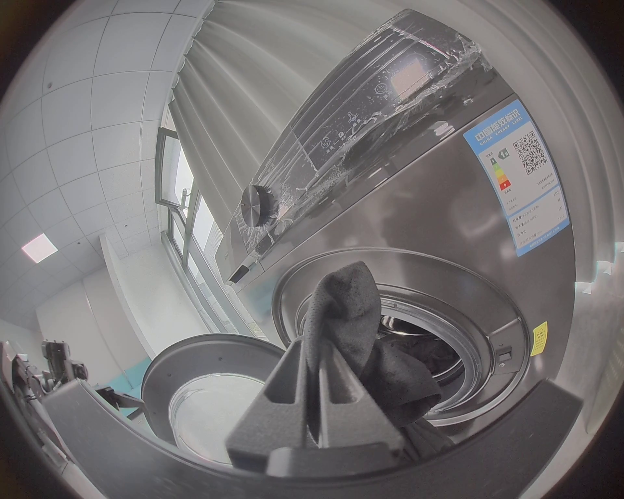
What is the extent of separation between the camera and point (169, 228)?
9.079 feet

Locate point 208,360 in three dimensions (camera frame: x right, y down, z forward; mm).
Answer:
(-218, 234, 278)

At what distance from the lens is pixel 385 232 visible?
0.149 m

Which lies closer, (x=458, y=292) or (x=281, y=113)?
(x=458, y=292)

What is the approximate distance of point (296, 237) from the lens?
0.690ft

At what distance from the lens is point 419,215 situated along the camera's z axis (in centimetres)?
12.6

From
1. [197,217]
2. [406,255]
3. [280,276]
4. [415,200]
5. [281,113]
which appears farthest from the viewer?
[197,217]

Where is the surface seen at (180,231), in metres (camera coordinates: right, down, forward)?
(-2.078, -0.284, 2.228)

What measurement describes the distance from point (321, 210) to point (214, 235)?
2.130 m

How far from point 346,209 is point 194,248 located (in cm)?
280.6

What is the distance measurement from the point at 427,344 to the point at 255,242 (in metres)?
0.483

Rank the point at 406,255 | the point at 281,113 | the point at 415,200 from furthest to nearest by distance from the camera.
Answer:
the point at 281,113 → the point at 406,255 → the point at 415,200

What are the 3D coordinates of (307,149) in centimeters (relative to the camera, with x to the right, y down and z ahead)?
(-0.5, -10.2, 15.6)

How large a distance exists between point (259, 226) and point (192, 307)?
11.962ft

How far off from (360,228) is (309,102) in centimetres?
14.3

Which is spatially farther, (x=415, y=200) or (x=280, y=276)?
(x=280, y=276)

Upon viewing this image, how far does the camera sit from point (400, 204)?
132mm

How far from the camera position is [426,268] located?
14.2 centimetres

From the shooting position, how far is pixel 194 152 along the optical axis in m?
1.002

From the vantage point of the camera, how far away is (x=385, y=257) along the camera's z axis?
162 millimetres

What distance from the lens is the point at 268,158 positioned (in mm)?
199

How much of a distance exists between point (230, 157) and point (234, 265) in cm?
80.4
